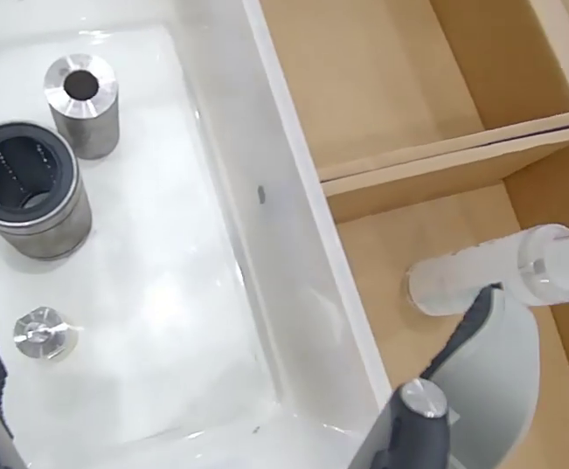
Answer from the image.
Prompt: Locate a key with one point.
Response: not in this picture

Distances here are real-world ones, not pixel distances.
Prompt: how far apart point column 52, row 393 and point column 567, row 255
Response: 26.9cm

Prompt: depth of the black-lined bearing
Response: 22.5cm

